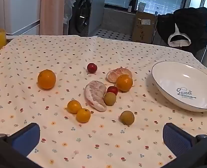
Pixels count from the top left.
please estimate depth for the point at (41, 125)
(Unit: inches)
That's 12.2 in.
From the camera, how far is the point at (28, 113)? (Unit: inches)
The depth is 12.3 in.
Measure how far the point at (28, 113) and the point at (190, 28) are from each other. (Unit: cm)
approx 129.1 cm
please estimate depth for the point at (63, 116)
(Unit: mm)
Roughly 334 mm from the viewpoint.
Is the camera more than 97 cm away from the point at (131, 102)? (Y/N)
N
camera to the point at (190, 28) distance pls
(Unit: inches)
About 48.6 in.
